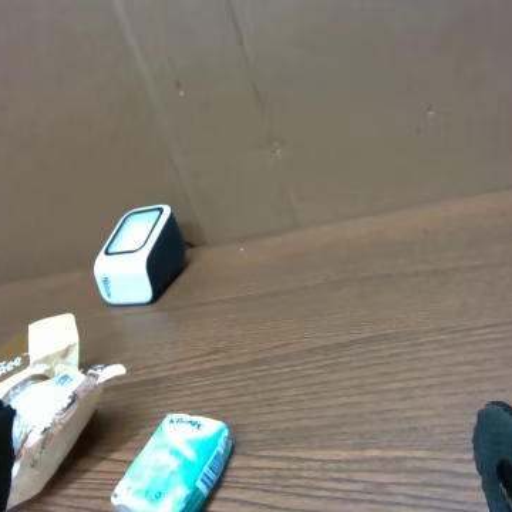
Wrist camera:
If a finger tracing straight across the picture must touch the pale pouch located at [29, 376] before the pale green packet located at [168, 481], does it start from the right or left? left
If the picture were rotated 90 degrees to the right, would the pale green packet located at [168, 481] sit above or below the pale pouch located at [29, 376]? below
